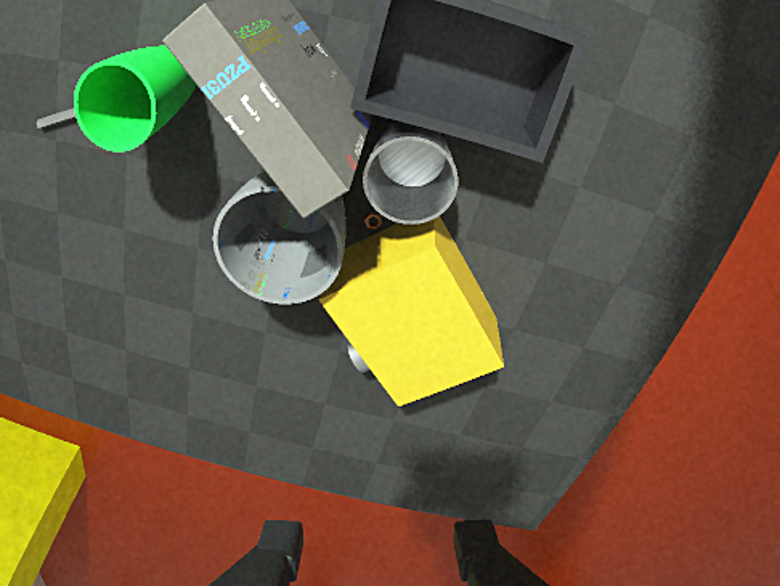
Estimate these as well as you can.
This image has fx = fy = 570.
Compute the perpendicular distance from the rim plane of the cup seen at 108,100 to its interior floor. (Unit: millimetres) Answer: 69
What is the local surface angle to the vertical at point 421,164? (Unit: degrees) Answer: 90
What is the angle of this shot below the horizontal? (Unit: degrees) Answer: 57
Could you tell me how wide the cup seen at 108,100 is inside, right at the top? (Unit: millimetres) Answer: 43
